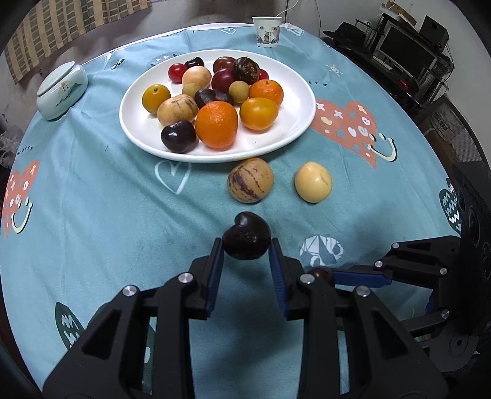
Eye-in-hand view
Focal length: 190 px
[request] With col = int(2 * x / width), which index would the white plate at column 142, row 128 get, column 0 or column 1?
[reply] column 0
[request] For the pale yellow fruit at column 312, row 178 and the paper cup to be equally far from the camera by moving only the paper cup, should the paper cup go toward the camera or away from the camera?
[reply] toward the camera
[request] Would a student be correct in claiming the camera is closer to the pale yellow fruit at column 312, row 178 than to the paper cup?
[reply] yes
